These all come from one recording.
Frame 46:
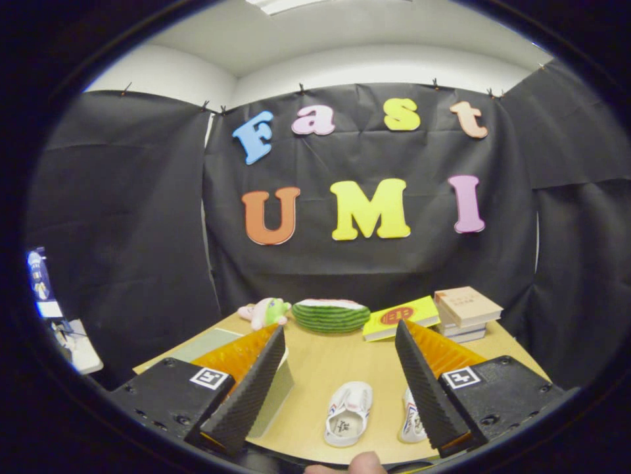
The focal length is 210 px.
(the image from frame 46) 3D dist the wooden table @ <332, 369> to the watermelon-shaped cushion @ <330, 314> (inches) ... 9.1
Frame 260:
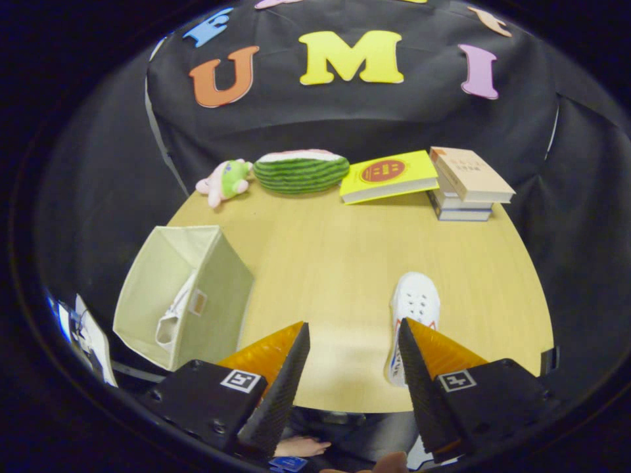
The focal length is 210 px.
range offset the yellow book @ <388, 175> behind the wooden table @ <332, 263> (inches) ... 3.4
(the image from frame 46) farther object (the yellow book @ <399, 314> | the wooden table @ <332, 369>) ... yellow book
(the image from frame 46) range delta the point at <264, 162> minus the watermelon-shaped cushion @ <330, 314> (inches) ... 13.4
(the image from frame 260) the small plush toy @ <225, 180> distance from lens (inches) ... 24.6
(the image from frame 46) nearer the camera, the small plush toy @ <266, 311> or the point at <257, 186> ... small plush toy @ <266, 311>
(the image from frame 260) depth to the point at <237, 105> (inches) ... 24.7
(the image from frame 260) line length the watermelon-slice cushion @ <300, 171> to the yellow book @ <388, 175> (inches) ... 9.5
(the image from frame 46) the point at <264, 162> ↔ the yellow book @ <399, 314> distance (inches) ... 40.3
